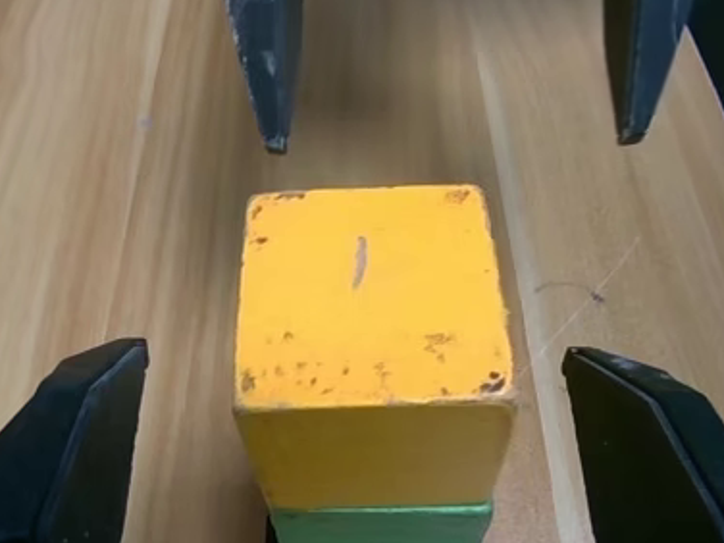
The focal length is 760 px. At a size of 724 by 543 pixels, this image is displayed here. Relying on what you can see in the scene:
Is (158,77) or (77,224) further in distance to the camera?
(158,77)

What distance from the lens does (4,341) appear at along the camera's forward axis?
239 millimetres

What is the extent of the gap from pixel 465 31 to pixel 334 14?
6.0cm

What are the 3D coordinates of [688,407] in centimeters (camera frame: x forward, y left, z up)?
(9.8, -4.1, -1.7)

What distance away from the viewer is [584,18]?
0.35m

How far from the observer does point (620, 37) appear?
168mm

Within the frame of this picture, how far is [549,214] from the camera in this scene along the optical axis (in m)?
0.28

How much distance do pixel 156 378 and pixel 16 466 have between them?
0.15 metres

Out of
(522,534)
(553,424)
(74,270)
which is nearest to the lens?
(522,534)

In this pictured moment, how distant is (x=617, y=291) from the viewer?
0.836 feet

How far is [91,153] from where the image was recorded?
0.980 ft

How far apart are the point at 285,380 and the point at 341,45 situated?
0.27 m

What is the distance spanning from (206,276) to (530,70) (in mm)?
167

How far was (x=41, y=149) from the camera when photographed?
11.82 inches

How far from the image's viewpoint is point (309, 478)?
11.0cm

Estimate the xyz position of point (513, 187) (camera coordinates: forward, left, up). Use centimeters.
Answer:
(28.6, -5.5, 3.0)

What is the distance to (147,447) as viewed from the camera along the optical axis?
0.707 feet

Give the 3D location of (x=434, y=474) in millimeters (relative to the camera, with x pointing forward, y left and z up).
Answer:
(110, -10, -30)

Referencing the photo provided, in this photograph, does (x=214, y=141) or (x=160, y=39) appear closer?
(x=214, y=141)

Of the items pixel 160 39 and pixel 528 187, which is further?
pixel 160 39

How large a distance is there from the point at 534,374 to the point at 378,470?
0.444ft

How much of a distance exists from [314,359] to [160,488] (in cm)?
13.3

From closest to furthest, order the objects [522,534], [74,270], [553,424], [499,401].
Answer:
[499,401] < [522,534] < [553,424] < [74,270]
